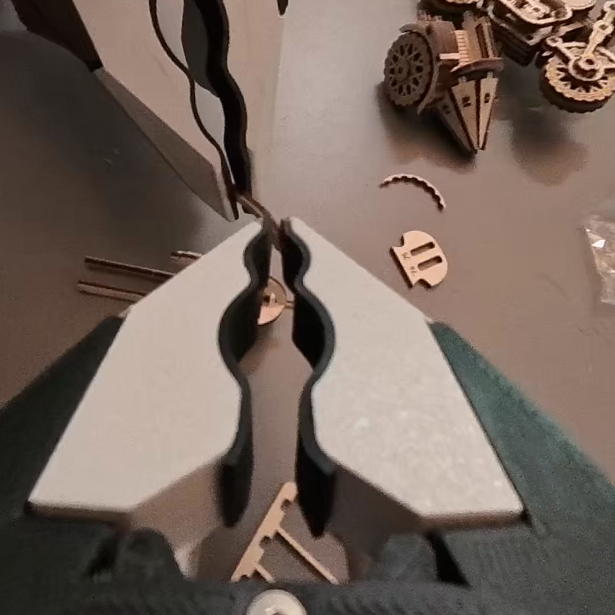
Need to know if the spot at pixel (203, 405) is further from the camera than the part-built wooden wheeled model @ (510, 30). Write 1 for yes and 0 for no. 0
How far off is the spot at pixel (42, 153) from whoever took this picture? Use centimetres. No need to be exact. Around 22 cm.
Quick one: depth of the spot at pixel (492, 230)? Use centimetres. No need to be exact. Roughly 26 cm from the viewpoint.
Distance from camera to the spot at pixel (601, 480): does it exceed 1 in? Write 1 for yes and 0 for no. 1
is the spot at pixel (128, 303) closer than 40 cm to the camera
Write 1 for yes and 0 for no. 1
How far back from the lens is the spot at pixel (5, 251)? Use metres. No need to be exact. It's roughly 0.21 m from the lens.
